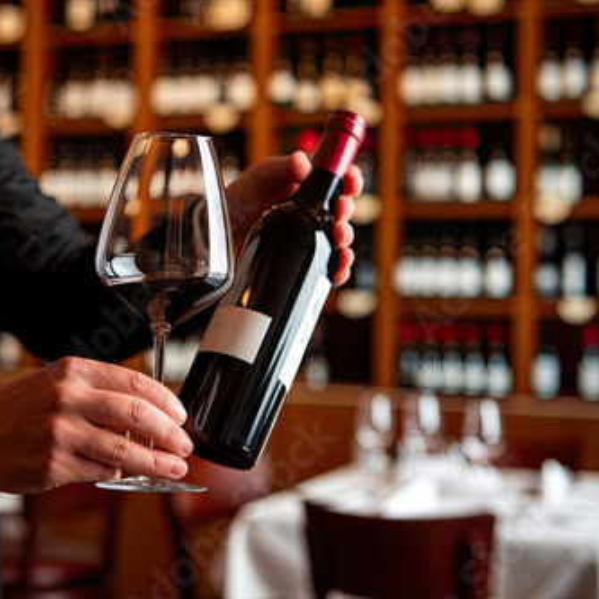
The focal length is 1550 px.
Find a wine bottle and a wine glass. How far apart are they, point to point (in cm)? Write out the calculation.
Wine bottle: at (270, 310), depth ≈ 111.6 cm
Wine glass: at (164, 247), depth ≈ 104.1 cm
Difference in the image plane ≈ 8.7 cm
Depth difference = 111.6 - 104.1 = 7.5 cm
Total distance = √(difference in the image plane² + depth difference²) = √(8.7² + 7.5²) = 11.5 cm
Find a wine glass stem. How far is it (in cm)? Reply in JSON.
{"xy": [159, 355], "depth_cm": 104.2}
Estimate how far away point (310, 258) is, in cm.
117.4
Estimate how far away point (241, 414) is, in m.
1.096
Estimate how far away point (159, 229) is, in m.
1.042
